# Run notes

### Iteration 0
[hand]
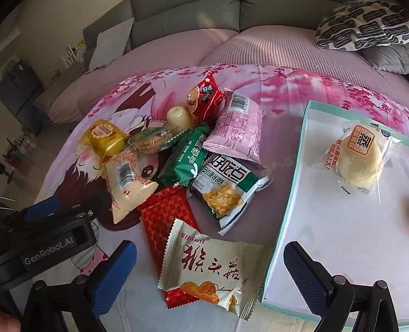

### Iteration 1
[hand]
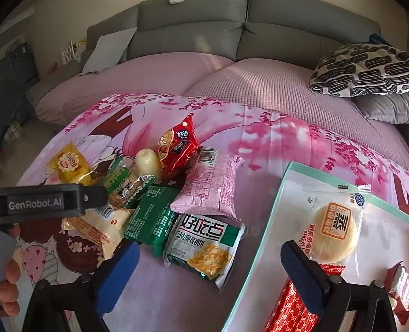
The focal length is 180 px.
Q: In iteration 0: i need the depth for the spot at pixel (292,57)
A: It's about 33.6 cm away.
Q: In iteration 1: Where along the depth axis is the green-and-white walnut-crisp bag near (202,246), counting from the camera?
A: The green-and-white walnut-crisp bag near (202,246) sits about 14.1 cm away.
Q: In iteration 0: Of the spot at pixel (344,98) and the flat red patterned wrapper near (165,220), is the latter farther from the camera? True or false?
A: false
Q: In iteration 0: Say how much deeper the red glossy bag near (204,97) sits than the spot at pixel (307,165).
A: Roughly 3.8 cm.
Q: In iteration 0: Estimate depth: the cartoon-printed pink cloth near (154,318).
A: Close to 11.9 cm.
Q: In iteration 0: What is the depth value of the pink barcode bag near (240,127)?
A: Somewhere near 17.3 cm.
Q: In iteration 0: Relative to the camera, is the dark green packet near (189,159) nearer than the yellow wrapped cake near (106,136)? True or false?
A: true
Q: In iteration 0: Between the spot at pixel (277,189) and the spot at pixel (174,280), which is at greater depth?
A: Looks like the spot at pixel (277,189).
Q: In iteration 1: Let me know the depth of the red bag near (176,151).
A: About 19.5 cm.
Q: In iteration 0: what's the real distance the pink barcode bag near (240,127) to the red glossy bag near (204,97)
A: That's roughly 6.9 cm.
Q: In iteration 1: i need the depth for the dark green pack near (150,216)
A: The depth is 16.2 cm.
